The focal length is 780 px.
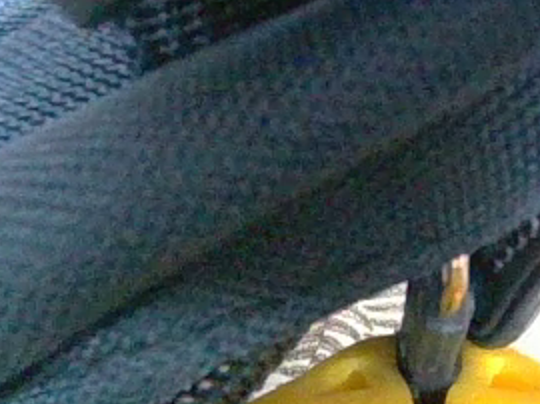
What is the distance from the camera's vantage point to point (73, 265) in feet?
0.183

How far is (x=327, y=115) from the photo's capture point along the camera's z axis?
0.171 feet

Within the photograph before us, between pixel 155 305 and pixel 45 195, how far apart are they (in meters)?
0.011

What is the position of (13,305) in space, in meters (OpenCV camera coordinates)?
(-0.017, 0.007, 0.057)

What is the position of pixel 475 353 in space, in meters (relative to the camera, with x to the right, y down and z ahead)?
(0.022, 0.017, 0.086)

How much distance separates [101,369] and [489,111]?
0.033 meters

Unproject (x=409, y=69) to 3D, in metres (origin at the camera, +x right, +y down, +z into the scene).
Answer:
(0.009, -0.009, 0.051)

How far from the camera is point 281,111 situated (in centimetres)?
5.3

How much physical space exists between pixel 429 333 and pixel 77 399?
0.034m

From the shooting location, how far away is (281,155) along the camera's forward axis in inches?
2.08

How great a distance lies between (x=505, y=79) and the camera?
0.052m

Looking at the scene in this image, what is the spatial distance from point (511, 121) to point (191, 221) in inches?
0.91

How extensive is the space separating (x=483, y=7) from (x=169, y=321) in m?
0.032

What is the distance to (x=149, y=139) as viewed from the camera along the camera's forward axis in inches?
2.17

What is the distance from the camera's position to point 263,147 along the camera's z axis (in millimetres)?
53

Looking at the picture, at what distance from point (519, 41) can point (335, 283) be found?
0.022 m

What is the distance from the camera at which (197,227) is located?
54 millimetres

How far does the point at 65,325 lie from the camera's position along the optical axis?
0.188 feet
